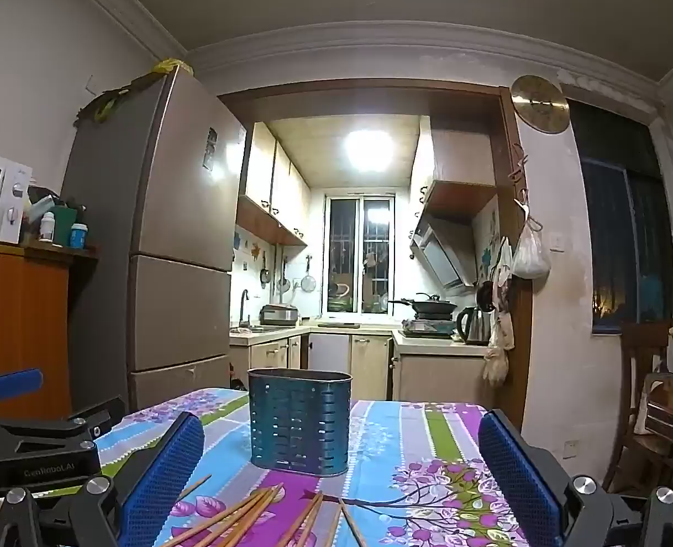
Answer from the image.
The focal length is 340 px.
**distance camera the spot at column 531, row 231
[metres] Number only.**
1.32

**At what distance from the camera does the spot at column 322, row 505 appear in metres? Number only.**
0.33

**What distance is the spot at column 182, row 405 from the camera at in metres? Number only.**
0.70

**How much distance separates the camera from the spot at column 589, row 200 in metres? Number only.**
1.39

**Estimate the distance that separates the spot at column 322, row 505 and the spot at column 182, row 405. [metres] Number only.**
0.51

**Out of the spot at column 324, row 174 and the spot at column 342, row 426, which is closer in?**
spot at column 342, row 426

